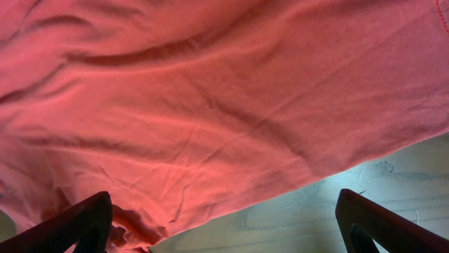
Measured against the claw, the red cloth at column 191, row 105 lies left.
The distance from the camera to the red cloth at column 191, row 105 is twenty-two centimetres.
